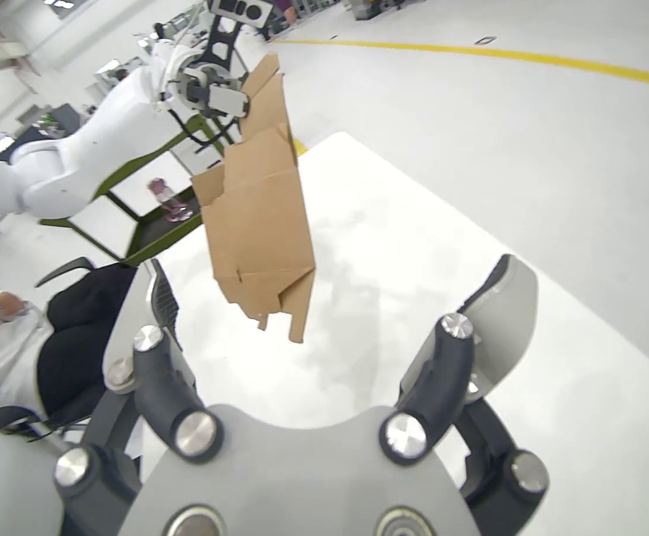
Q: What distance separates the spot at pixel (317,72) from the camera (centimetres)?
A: 243.0 centimetres.
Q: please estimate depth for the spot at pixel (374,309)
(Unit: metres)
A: 0.396 metres.
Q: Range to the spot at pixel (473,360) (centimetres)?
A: 8.0 centimetres.
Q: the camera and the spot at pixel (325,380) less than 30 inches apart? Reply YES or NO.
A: YES.
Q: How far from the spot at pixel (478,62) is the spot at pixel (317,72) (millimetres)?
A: 1428 millimetres.
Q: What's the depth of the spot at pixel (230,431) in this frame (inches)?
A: 2.6 inches.
